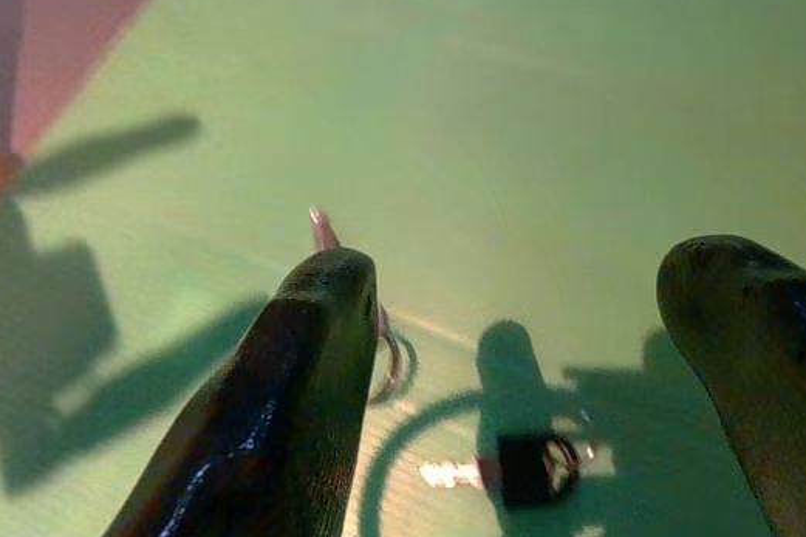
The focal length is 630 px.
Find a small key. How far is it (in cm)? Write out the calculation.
Location: (532, 471)
Opposite edges: (426, 481), (577, 464)
Size in the image = sqrt((577 - 426)**2 + (481 - 464)**2) = 152 px
True size ~ 4.1 cm
Depth = focal length * true size / size in the image = 630 * 4.1 / 152 = 17.0 cm
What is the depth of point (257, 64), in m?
0.221
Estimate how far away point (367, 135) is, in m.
0.208
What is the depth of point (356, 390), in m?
0.087
